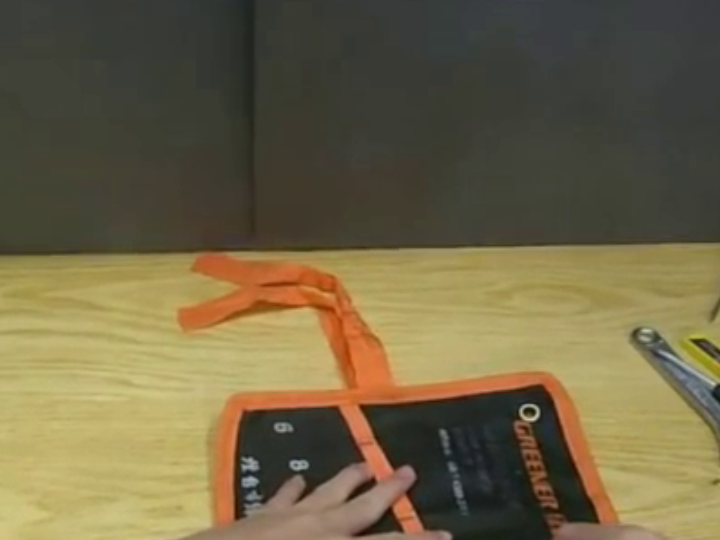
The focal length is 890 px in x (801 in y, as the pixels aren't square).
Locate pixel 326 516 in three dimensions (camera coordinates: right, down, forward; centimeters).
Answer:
(-1.6, 12.9, 40.6)

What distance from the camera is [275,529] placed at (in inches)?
14.46

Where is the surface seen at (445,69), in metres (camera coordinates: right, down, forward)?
(0.046, -0.117, 0.486)

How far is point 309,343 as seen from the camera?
556 millimetres

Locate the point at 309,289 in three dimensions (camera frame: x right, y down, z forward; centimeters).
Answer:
(-3.3, 1.5, 58.8)

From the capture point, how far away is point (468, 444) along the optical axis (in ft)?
1.627

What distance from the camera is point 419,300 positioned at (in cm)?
59.1

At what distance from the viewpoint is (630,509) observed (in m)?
0.460

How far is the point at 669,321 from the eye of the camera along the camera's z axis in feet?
1.880

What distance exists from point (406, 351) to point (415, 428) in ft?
0.216

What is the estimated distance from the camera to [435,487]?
0.473 metres

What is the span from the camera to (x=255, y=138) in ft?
1.780

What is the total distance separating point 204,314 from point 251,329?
0.034m

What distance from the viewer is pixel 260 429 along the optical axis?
0.494m

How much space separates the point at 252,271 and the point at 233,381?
0.339 ft
